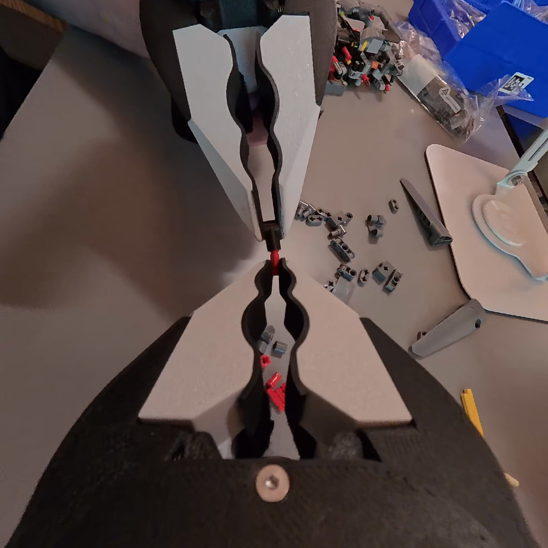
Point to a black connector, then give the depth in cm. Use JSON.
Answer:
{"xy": [272, 233], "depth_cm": 14.3}

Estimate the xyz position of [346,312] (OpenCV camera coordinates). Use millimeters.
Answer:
(24, 14, 95)

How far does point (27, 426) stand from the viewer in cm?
13.5

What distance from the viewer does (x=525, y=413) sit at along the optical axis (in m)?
0.229

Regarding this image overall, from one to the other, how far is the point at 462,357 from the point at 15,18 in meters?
0.693

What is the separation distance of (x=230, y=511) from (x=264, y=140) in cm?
22.1

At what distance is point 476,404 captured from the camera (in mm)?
219

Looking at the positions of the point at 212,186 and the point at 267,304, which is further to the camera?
the point at 212,186

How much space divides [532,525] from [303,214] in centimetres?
28.1

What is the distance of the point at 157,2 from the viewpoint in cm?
13.7

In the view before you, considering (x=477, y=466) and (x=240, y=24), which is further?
(x=240, y=24)

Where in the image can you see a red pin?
(274,261)

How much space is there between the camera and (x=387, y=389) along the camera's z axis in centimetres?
6.9

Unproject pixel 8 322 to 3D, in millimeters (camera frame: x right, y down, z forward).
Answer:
(-142, 27, 152)

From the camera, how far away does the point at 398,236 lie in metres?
0.278

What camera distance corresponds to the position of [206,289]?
19.4 cm

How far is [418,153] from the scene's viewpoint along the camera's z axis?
35.6cm

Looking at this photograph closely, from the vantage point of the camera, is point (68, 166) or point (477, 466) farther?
point (68, 166)

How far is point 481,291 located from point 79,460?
0.328 m
